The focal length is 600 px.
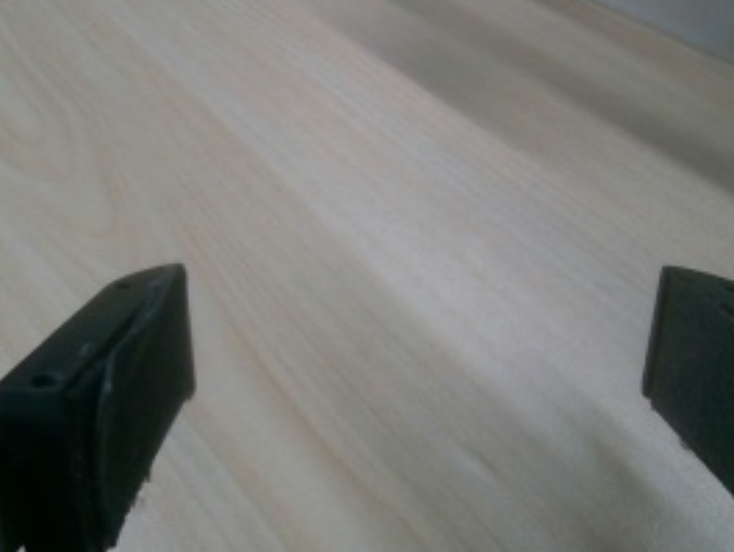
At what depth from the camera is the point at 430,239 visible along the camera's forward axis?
0.153 meters

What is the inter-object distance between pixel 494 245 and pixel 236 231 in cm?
7.0

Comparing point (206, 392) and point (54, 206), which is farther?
point (54, 206)

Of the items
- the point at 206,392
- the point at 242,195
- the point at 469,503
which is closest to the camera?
the point at 469,503

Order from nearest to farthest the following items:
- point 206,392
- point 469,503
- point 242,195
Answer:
point 469,503, point 206,392, point 242,195

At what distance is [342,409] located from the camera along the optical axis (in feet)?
0.453

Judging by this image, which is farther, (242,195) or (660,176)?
(242,195)

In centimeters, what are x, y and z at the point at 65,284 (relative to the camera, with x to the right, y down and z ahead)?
(-8.6, 0.2, 16.9)

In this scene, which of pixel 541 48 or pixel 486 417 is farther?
pixel 541 48

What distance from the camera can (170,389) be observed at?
90 mm

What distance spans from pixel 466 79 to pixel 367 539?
0.125 m

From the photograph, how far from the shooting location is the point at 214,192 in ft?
0.570

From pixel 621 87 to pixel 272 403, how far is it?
4.87 inches

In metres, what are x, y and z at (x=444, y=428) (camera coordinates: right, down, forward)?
(0.017, 0.033, 0.132)

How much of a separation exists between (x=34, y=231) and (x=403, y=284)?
115mm

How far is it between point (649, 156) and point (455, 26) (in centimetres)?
7.3

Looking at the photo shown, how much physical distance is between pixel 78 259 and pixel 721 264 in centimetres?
16.7

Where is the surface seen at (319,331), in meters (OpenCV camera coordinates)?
(-0.012, 0.013, 0.148)

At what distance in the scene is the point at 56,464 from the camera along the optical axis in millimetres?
64

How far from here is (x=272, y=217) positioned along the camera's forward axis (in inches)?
6.52

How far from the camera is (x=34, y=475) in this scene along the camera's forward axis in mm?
65

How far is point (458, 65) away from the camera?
0.580ft

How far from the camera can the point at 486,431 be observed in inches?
5.11
